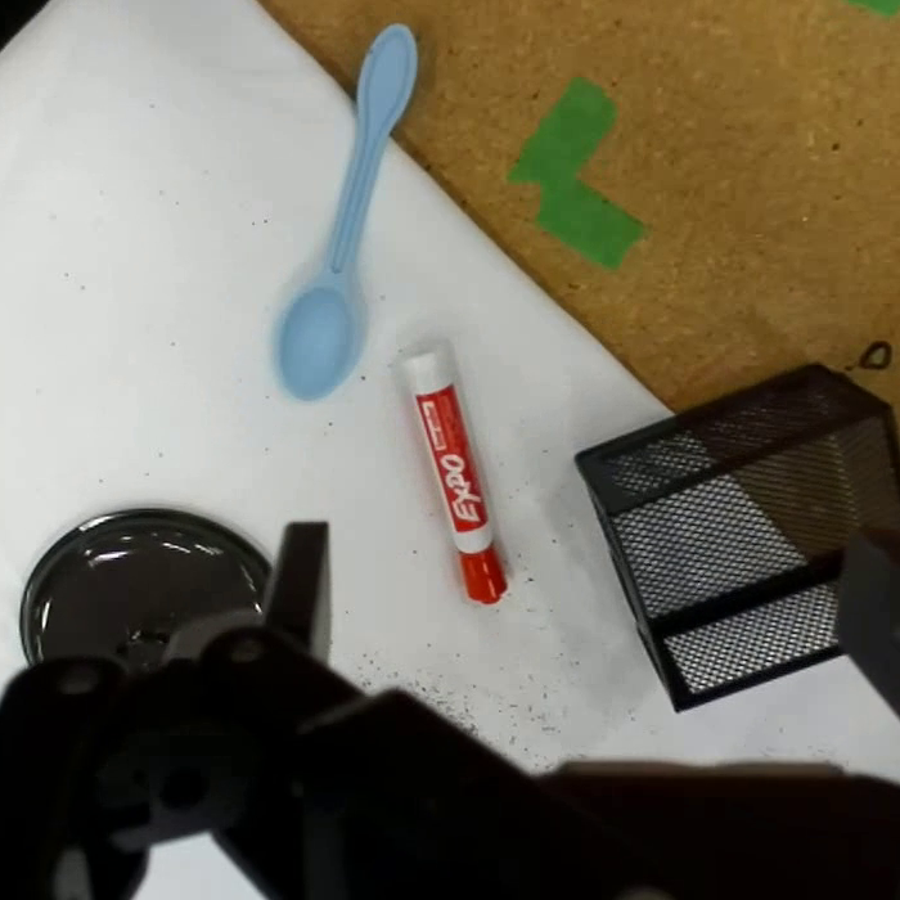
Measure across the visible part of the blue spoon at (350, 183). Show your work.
True size ≈ 14.6 cm
Edges: (307, 400), (381, 32)
Size in the image = √((381 − 307)² + (400 − 32)²) = 375 px
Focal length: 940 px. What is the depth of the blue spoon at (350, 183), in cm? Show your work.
Distance from the camera = focal length × true size / size in the image = 940 × 14.6 / 375 = 36.6 cm
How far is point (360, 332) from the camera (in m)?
0.389
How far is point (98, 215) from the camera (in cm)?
36.9
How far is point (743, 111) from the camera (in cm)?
36.8
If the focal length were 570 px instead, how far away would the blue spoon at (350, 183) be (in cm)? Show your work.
Distance from the camera = focal length × true size / size in the image = 570 × 14.6 / 375 = 22.2 cm
